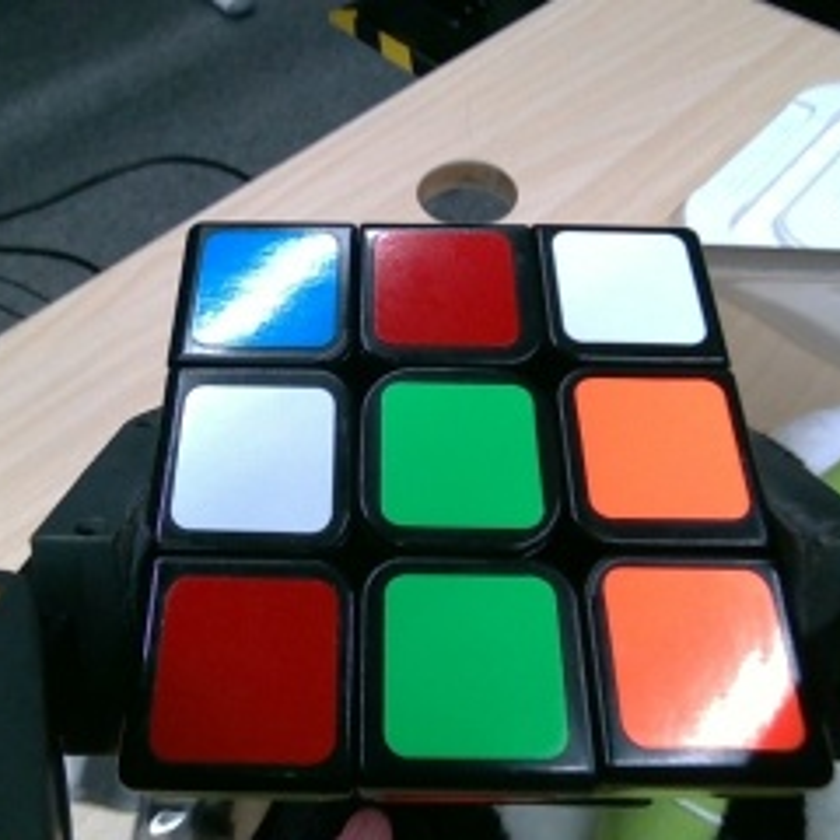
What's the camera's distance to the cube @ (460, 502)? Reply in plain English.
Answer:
The cube @ (460, 502) sits 75mm from the camera.
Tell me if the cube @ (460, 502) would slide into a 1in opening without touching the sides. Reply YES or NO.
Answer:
NO.
